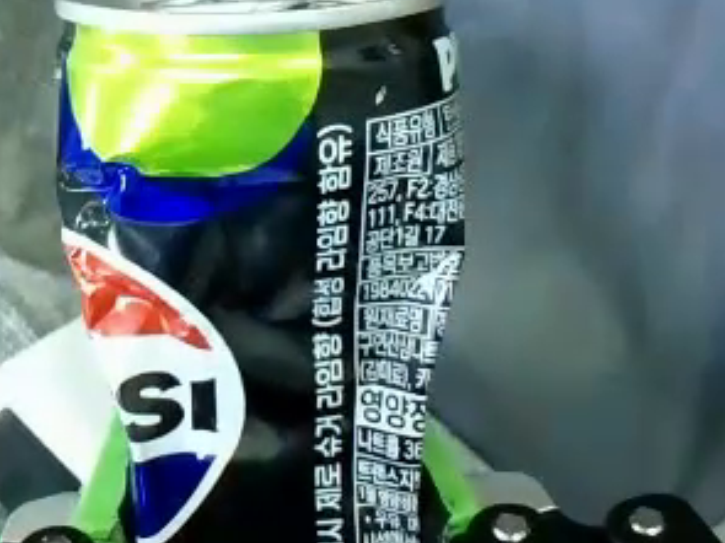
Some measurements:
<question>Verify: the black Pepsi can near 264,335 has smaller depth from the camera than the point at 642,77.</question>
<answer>yes</answer>
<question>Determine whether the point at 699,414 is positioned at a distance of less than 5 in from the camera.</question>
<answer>no</answer>
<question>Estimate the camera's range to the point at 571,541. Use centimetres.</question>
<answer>11.1 cm</answer>
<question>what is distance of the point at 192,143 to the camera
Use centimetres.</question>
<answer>9.0 cm</answer>
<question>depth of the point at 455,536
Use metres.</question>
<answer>0.110 m</answer>
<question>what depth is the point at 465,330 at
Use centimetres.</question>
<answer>27.8 cm</answer>
